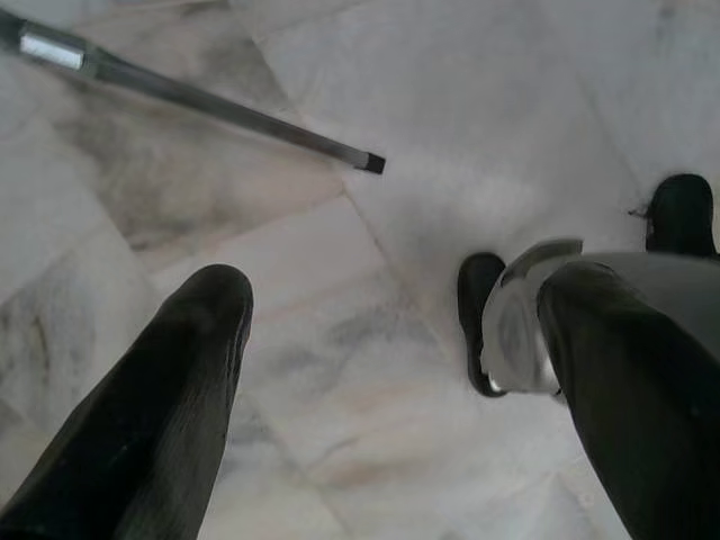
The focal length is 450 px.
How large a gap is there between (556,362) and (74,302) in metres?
0.699

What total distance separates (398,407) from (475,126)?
0.379 meters

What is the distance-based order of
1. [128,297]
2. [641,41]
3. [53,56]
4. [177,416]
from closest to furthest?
[177,416]
[53,56]
[641,41]
[128,297]

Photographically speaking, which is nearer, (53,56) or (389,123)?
(53,56)

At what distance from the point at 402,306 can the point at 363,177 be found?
17.5cm

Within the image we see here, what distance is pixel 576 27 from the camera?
528 millimetres

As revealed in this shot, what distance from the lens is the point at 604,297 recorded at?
82 millimetres

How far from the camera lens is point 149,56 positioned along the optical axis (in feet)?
1.878

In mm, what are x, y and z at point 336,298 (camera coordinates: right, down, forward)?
(-36, 32, 603)

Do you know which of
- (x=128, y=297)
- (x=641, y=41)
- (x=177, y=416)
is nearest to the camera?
(x=177, y=416)

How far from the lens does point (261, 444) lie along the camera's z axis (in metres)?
0.641

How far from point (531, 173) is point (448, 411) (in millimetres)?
327

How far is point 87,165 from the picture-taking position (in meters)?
0.599

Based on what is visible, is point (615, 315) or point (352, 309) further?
point (352, 309)

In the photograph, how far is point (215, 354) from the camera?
74mm

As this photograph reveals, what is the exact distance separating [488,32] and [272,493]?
678 millimetres

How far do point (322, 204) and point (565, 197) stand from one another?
0.303m

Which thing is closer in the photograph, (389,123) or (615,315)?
(615,315)

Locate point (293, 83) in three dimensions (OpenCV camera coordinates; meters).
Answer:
(-0.089, -0.240, 0.566)

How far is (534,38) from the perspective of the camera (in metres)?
0.534

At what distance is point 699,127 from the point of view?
53.4cm

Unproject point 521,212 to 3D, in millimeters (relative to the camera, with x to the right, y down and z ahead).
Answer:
(196, -78, 564)

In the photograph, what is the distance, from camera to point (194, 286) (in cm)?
8.7
